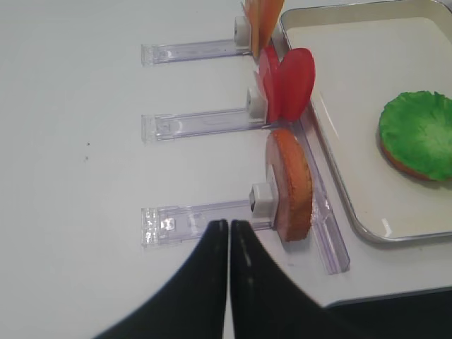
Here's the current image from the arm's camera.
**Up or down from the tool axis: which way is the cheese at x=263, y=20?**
It's up.

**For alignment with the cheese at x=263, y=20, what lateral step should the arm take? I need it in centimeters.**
Best guess: 4.8 cm to the right.

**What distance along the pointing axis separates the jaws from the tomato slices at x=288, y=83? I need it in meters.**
About 0.278 m along the axis.

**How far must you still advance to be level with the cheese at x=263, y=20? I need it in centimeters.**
Around 36.2 cm forward.

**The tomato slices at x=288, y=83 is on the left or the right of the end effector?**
Pretty sure it's right.

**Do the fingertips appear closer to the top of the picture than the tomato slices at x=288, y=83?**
No.

